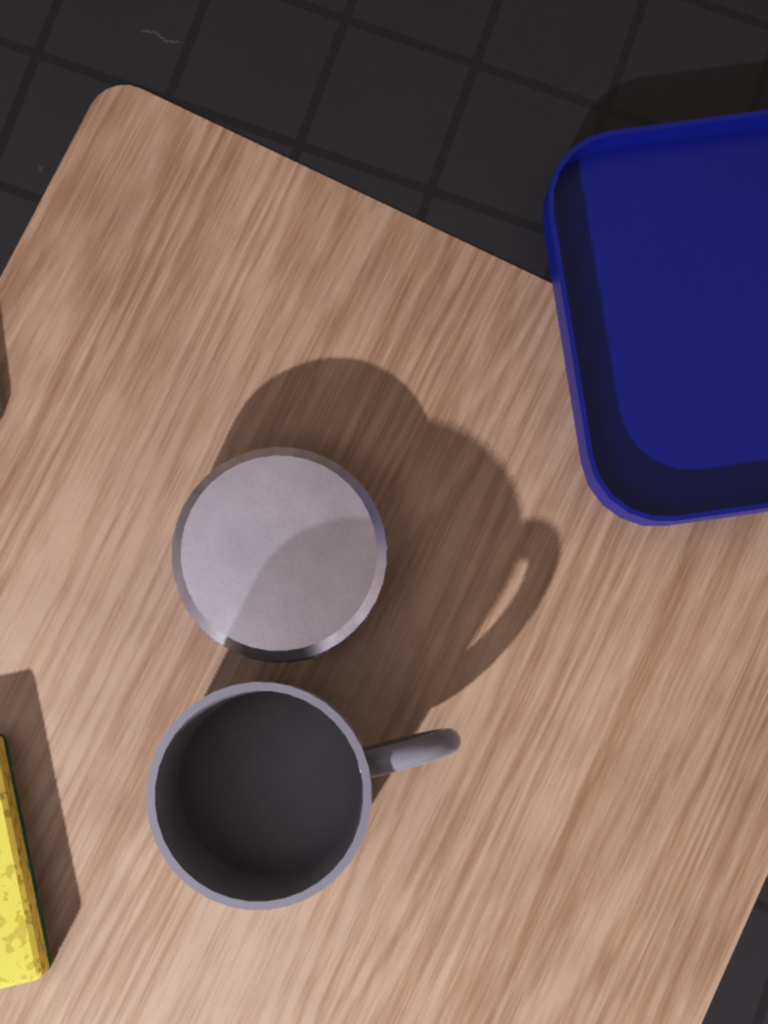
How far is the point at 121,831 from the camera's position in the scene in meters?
0.648

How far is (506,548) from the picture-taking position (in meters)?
0.664

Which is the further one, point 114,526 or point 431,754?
point 114,526

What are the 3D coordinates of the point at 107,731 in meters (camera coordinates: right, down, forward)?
(-0.113, 0.090, 0.652)

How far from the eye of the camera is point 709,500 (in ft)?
2.183

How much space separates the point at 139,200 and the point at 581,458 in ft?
0.710

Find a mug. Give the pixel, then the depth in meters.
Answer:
(269,792), 0.647 meters

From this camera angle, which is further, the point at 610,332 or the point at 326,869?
the point at 610,332

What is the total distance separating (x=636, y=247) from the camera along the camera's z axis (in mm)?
677

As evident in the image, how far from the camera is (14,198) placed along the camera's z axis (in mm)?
677

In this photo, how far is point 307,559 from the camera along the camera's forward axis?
24.68 inches

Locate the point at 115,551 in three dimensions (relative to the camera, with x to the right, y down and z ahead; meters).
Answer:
(-0.111, 0.016, 0.661)

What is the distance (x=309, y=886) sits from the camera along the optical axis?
568mm

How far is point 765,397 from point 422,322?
14.7cm

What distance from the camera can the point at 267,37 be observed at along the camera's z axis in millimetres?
688

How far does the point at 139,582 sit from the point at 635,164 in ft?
0.899

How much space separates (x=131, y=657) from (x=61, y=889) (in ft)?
0.318

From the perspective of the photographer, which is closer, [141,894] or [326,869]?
[326,869]
